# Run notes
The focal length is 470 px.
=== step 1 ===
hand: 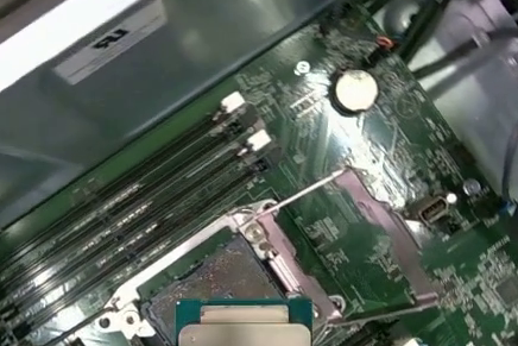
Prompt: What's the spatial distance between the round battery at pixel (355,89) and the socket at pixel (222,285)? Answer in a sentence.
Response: Going straight from the round battery at pixel (355,89) to the socket at pixel (222,285) covers 11.2 centimetres.

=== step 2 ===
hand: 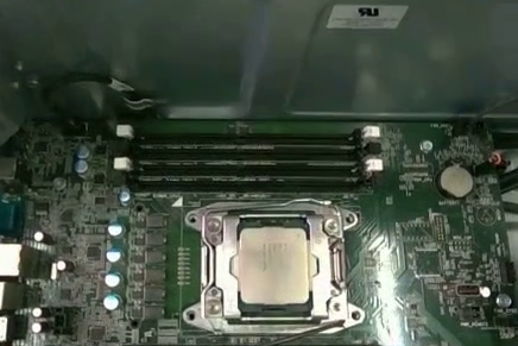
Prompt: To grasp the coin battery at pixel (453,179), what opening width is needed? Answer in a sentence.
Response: To grasp the coin battery at pixel (453,179), the gripper must open about 2.1 centimetres.

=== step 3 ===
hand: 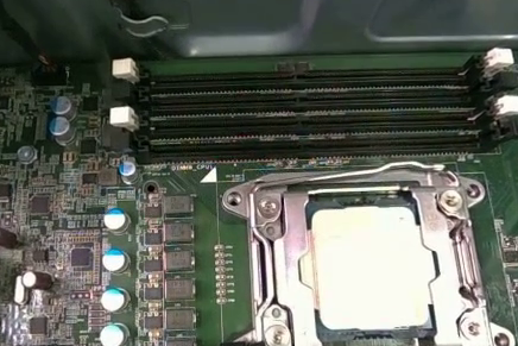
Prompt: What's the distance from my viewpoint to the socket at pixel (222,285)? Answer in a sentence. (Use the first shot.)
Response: The socket at pixel (222,285) lies at roughly 22.0 centimetres from the camera.

